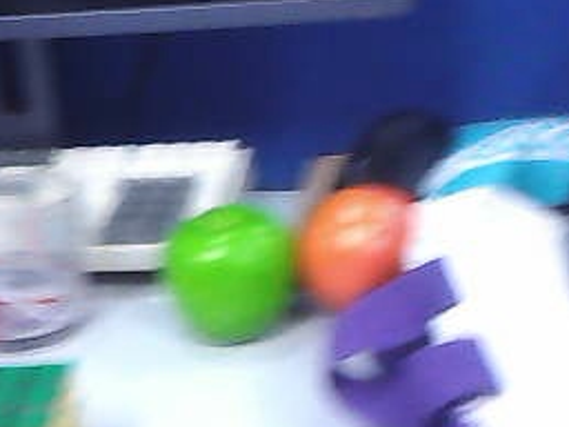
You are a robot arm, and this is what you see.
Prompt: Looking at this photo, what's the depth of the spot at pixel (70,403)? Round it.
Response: About 19 in from the camera.

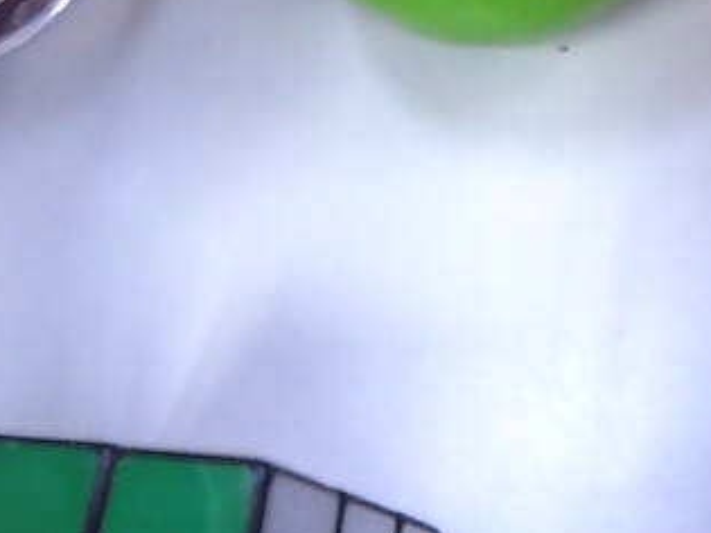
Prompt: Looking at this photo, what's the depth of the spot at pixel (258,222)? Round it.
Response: About 7 in from the camera.

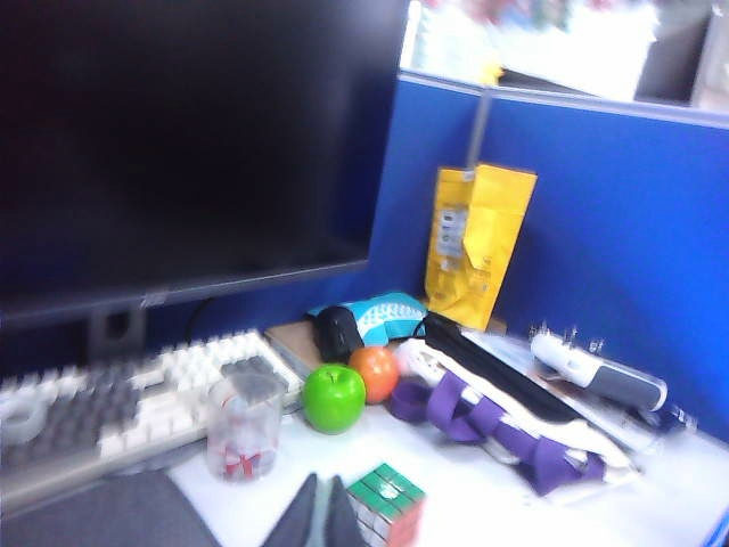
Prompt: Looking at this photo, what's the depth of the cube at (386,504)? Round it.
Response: About 18 in from the camera.

